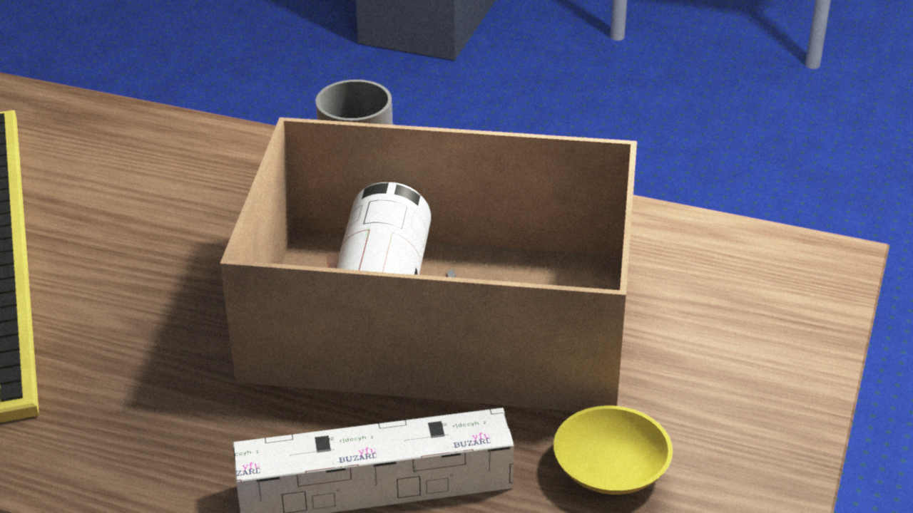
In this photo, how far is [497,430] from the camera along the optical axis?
43.15 inches

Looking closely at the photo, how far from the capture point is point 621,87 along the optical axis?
2.853 meters

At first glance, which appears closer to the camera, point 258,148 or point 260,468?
point 260,468

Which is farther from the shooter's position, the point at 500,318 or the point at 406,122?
the point at 406,122

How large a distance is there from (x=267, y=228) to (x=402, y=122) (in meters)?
1.527

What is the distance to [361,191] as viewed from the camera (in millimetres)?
1262

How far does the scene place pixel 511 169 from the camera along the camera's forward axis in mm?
1282

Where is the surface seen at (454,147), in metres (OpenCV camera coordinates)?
(-0.001, -0.091, 1.277)

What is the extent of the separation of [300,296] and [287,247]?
0.202m

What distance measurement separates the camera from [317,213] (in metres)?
1.339

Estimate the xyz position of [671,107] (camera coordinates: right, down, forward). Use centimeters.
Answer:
(39.5, -27.4, 279.7)

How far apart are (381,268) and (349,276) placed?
0.194 ft

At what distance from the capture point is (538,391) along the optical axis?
3.832 feet

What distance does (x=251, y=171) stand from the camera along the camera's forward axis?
4.704ft

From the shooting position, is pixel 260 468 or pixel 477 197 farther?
pixel 477 197

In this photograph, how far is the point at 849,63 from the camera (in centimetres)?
291.4

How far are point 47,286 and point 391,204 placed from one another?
31.2 centimetres

